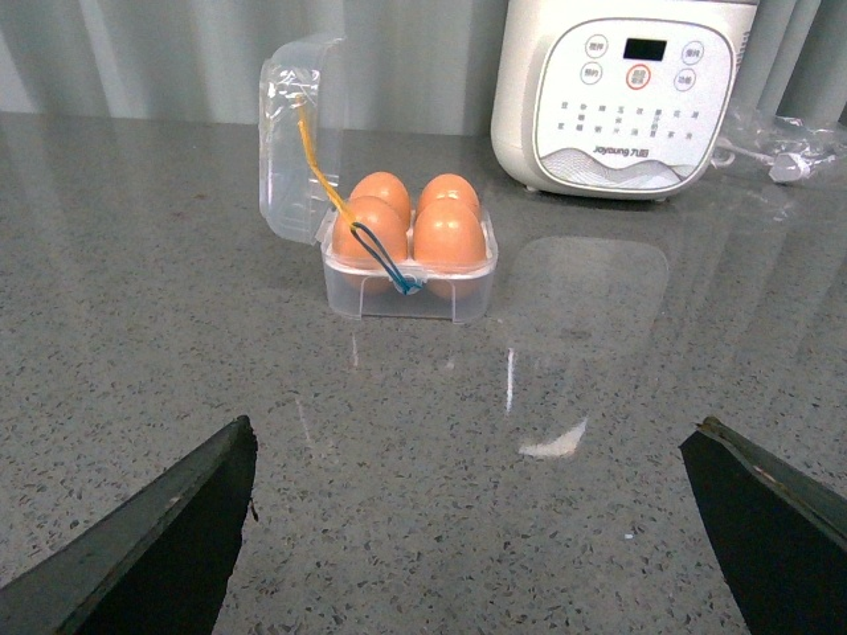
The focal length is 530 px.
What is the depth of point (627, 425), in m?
0.239
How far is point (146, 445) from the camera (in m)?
0.214
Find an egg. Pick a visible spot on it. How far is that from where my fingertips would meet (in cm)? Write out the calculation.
Where the fingertips would meet: at (469, 436), depth ≈ 10.2 cm
Egg: at (384, 185), depth ≈ 31.9 cm
Forward = object depth - fingertip depth = 31.9 - 10.2 = 21.7 cm
Right of the fingertips ≈ -3.2 cm
Down from the fingertips ≈ -10.6 cm
Total distance = √(forward² + right² + down²) = √(21.7² + (-3.2)² + (-10.6)²) = 24.4 cm
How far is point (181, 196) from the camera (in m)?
0.459
